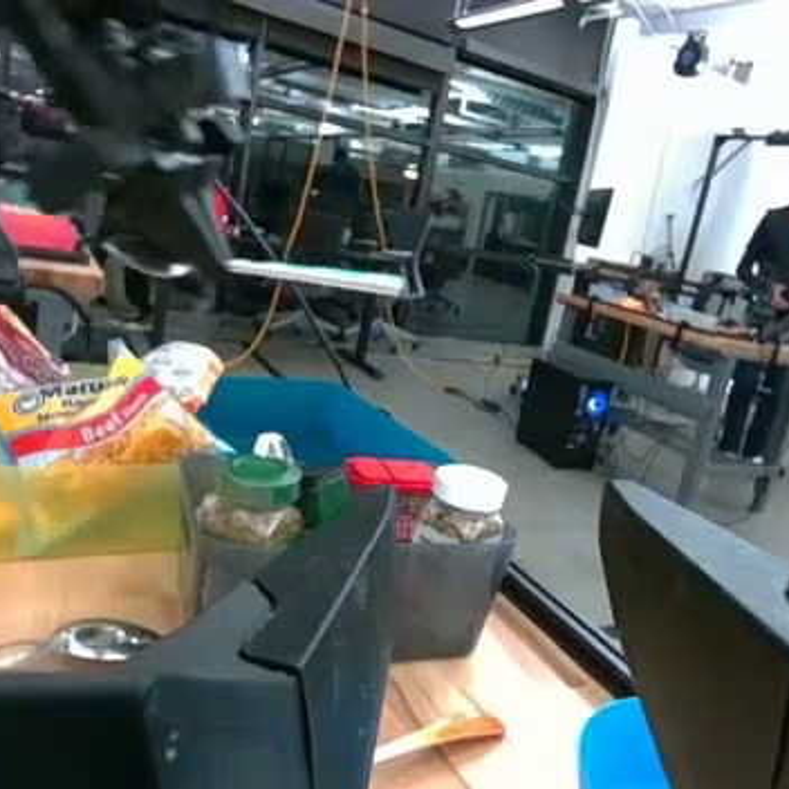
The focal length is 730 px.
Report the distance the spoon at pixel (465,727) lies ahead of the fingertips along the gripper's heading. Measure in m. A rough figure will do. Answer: ~0.20 m
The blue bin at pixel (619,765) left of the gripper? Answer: No
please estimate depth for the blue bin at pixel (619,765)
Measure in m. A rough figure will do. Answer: ~0.34 m
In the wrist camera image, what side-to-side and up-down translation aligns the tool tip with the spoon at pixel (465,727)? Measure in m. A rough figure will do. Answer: Left: 0.00 m, then down: 0.24 m
